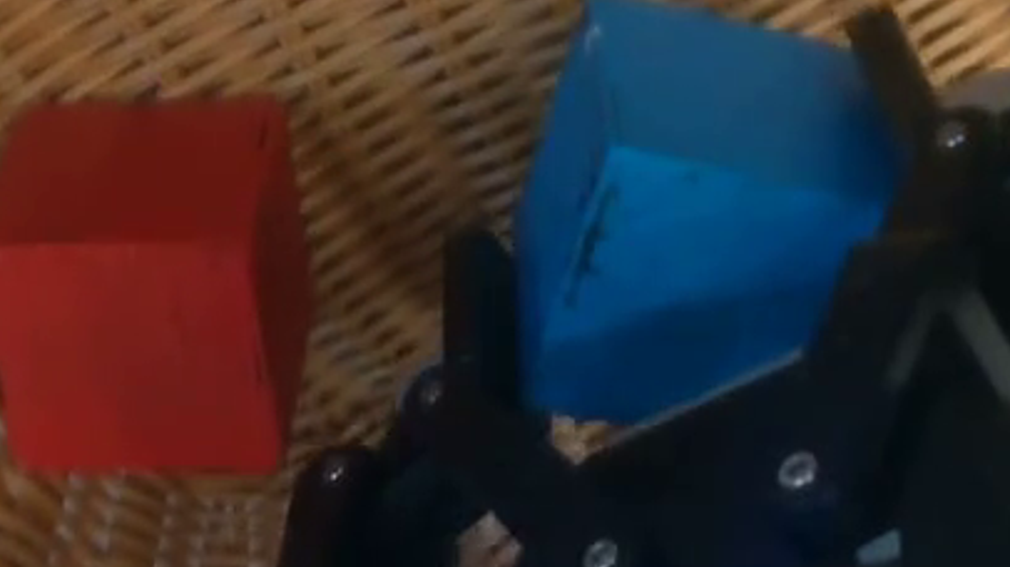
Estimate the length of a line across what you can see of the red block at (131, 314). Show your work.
True size: about 6.8 cm
Edge pixels: (131, 105), (131, 471)
Apparent size = 471 - 105 = 366 px
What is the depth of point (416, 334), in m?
0.327
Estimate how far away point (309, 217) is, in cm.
30.7
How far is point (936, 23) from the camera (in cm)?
28.7
